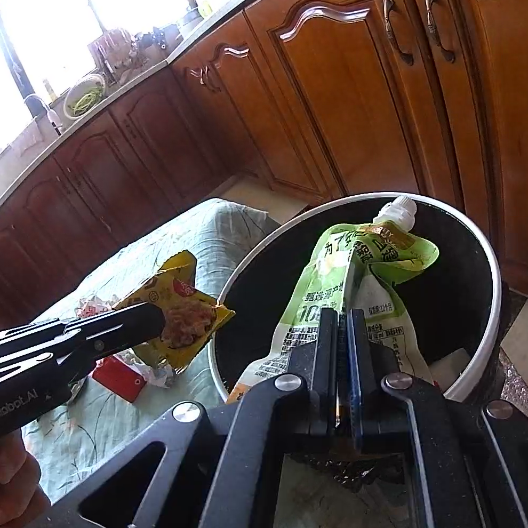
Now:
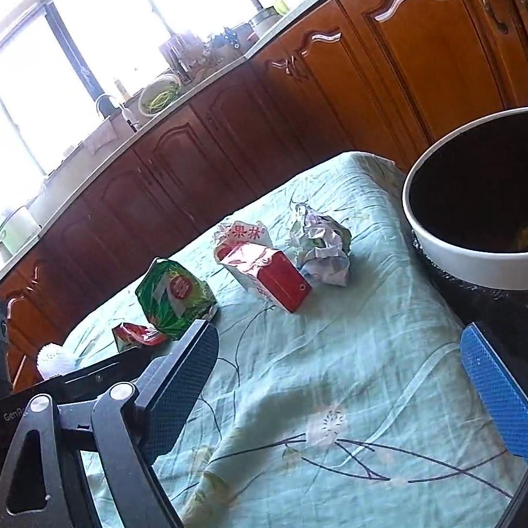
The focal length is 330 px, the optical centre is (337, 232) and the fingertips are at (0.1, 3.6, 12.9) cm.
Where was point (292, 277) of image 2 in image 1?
[125, 374]
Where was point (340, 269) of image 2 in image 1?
[160, 377]
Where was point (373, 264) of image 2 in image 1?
[190, 374]
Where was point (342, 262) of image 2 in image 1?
[161, 371]
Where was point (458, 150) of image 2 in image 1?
[297, 240]
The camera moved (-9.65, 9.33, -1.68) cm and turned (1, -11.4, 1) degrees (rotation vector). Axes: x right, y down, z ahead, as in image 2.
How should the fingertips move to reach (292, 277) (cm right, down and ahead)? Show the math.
Match in image 1: (125, 374)
Lens distortion: too large to triangulate
Depth ≈ 26.8 cm
Right of the camera = (x − centre x) × depth ÷ focal length = (292 − 337) × 26.8 ÷ 330 = -3.7 cm
Down from the camera = (y − centre y) × depth ÷ focal length = (277 − 232) × 26.8 ÷ 330 = 3.7 cm
Offset = (right, down, depth) − fingertips = (-3.7, 3.7, 26.8) − (0.1, 3.6, 12.9) = (-3.8, 0.1, 13.9) cm
Between the fingers? no
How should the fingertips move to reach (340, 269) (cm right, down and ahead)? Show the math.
Match in image 1: (160, 377)
Lens distortion: too large to triangulate
Depth ≈ 25.6 cm
Right of the camera = (x − centre x) × depth ÷ focal length = (340 − 337) × 25.6 ÷ 330 = 0.2 cm
Down from the camera = (y − centre y) × depth ÷ focal length = (269 − 232) × 25.6 ÷ 330 = 2.9 cm
Offset = (right, down, depth) − fingertips = (0.2, 2.9, 25.6) − (0.1, 3.6, 12.9) = (0.1, -0.7, 12.7) cm
Between the fingers? no
